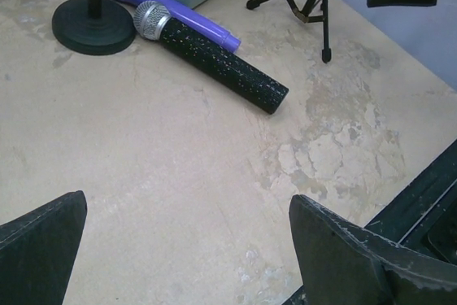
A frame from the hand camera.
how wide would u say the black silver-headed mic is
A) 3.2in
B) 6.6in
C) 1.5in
C)
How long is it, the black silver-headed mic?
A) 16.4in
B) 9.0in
B)
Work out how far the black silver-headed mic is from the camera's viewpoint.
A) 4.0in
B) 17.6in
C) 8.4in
B)
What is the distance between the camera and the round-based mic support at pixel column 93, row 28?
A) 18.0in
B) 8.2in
A)
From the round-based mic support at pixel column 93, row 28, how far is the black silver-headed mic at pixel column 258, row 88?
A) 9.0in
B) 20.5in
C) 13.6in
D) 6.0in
A)
